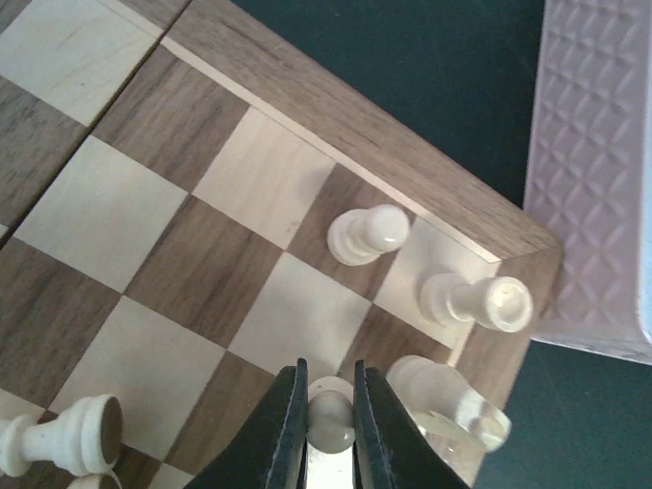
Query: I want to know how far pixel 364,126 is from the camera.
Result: 0.126 m
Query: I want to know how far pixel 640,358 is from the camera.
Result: 0.142 m
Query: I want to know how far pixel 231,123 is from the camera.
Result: 0.115 m
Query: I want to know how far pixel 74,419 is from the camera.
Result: 0.087 m
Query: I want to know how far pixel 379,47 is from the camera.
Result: 0.159 m
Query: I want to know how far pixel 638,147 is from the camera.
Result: 0.124 m
